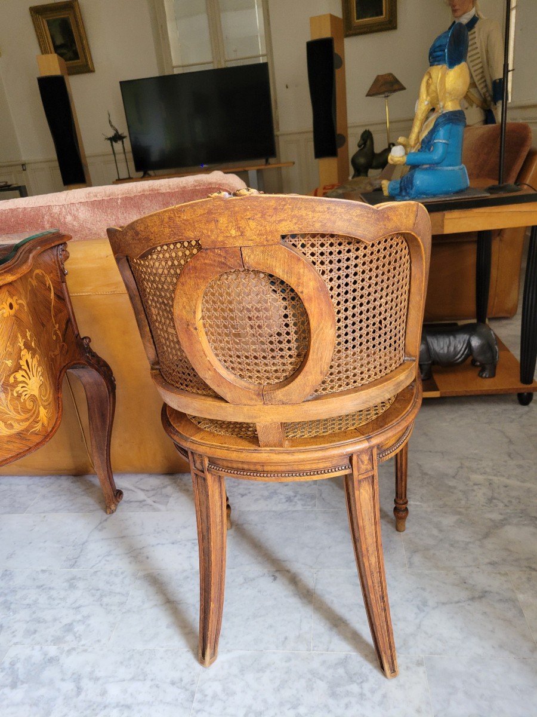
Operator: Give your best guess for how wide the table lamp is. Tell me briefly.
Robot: About 0.22 meters, judging by the image.
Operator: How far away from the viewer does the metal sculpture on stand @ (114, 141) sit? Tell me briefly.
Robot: 4.97 meters.
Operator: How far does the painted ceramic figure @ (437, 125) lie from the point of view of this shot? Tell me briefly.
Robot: 2.08 meters or so.
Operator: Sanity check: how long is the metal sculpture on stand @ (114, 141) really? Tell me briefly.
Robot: About 0.46 meters.
